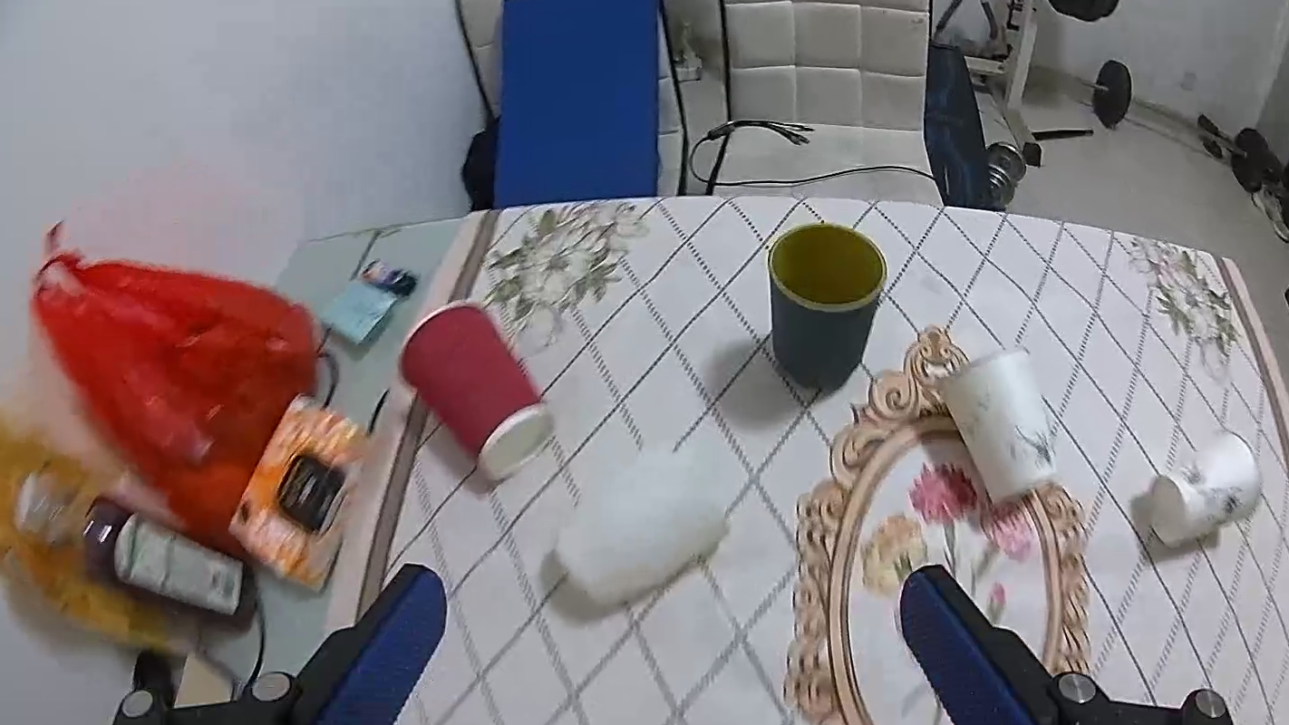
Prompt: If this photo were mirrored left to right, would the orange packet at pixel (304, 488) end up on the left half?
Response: no

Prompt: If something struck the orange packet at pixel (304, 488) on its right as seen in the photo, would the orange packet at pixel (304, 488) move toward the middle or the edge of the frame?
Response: the edge

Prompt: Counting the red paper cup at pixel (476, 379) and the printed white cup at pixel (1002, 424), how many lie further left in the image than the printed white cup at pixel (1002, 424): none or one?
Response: one

